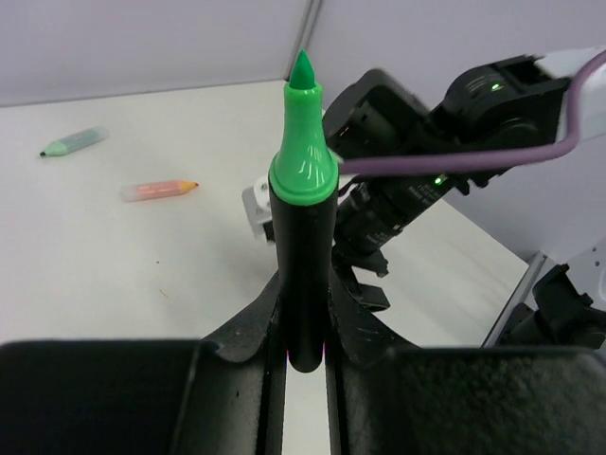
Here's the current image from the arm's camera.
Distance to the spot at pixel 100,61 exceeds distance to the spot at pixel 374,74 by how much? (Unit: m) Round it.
The spot at pixel 100,61 sits 0.36 meters further back.
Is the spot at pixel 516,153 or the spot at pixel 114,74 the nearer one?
The spot at pixel 516,153, I think.
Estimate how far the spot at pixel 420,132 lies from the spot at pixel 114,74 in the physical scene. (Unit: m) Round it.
The distance is about 0.61 meters.
